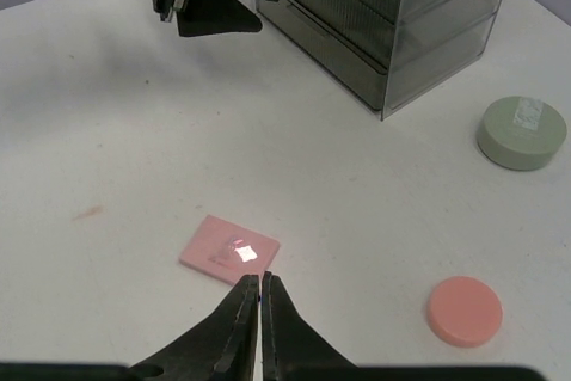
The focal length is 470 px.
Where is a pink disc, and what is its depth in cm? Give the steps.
Location: (465, 311)
Opposite edges: (449, 343), (480, 281)
Apparent size = √((480 − 449)² + (343 − 281)²) = 69 px
Physical size ≈ 5.7 cm
Distance = focal length × physical size ÷ apparent size = 470 × 5.7 ÷ 69 = 38.8 cm
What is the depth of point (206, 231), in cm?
42.6
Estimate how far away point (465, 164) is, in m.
0.458
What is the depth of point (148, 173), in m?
0.475
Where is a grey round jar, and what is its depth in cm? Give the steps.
Location: (521, 134)
Opposite edges: (484, 115), (557, 151)
Apparent size = √((557 − 484)² + (151 − 115)²) = 81 px
Physical size ≈ 7.4 cm
Distance = focal length × physical size ÷ apparent size = 470 × 7.4 ÷ 81 = 42.9 cm
